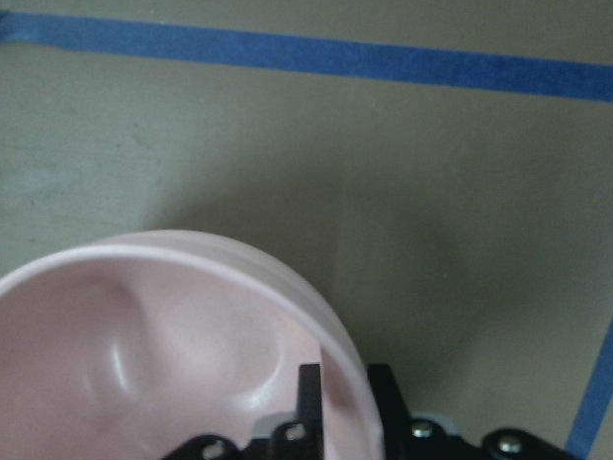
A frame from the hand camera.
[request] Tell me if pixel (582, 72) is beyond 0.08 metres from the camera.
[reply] Yes
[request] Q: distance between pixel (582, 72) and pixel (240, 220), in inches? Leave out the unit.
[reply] 4.5
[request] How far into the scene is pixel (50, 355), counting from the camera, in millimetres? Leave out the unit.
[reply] 142
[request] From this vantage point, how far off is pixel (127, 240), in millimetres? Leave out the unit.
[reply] 123
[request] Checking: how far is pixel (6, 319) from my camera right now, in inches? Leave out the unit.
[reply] 4.9
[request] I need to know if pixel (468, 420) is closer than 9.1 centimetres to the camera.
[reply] No
